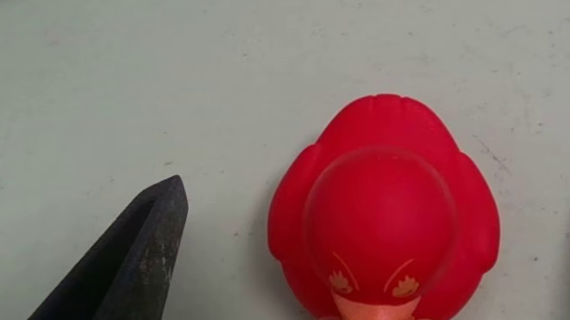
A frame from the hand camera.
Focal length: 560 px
Operator: what is distance of the small red duck toy to the camera
Give it in centimeters. No need to be exact.
Robot: 8 centimetres
Operator: Is the small red duck toy small enough across to fit a 3 centimetres opening? Answer yes or no.
Robot: no
